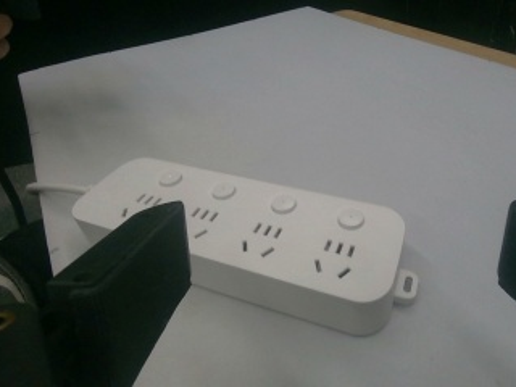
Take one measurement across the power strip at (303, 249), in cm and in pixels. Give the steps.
Physical span ≈ 21.7 cm
Edge pixels: (96, 184), (417, 286)
Apparent span = √((417 − 96)² + (286 − 184)²) = 337 px
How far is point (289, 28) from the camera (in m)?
0.611
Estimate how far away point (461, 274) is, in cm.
21.0
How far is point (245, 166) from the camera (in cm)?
30.2
